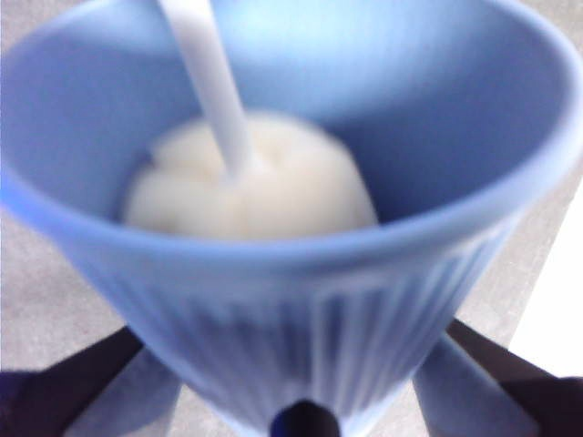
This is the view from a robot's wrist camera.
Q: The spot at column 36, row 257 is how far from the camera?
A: The spot at column 36, row 257 sits about 17.6 centimeters away.
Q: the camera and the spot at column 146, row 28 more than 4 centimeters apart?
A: Yes.
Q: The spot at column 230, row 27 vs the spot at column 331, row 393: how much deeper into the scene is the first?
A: About 2.8 centimeters further away.
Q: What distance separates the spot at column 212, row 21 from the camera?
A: It's 10.1 centimeters away.
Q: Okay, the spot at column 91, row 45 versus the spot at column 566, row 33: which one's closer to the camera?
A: The spot at column 91, row 45 is closest.
